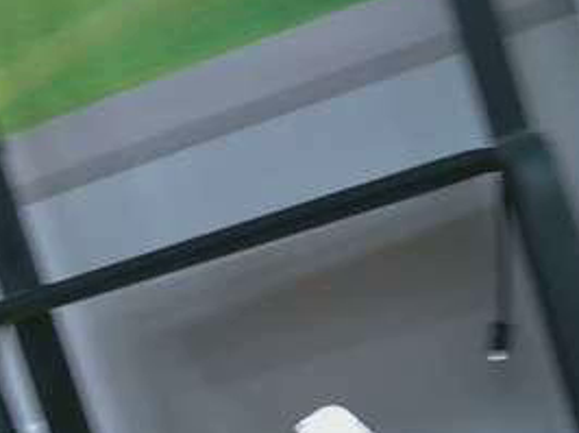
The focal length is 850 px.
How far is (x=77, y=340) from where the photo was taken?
3.339 feet

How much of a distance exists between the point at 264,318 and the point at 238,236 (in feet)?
1.057

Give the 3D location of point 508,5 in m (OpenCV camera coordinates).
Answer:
(0.226, -0.216, 0.900)

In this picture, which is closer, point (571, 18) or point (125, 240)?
point (571, 18)

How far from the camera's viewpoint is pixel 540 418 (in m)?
0.912

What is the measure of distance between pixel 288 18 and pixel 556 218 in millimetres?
411

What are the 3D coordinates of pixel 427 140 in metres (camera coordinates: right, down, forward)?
(0.148, -0.080, 0.923)

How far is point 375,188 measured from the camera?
63.8cm

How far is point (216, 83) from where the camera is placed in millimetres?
966

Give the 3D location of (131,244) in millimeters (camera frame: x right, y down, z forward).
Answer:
(-184, 34, 998)

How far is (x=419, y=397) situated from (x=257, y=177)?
30.5 cm

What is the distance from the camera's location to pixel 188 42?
96.9cm

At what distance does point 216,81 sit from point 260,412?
14.97 inches

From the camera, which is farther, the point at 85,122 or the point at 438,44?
the point at 85,122

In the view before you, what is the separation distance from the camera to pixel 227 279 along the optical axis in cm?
97.5

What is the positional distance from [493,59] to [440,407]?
383 mm

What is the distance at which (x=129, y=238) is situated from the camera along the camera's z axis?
3.277 ft

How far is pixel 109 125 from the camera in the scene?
3.264 feet

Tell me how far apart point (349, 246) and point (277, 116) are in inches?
6.47

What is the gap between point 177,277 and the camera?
0.986m

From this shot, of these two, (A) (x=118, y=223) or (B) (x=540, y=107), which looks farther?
(A) (x=118, y=223)
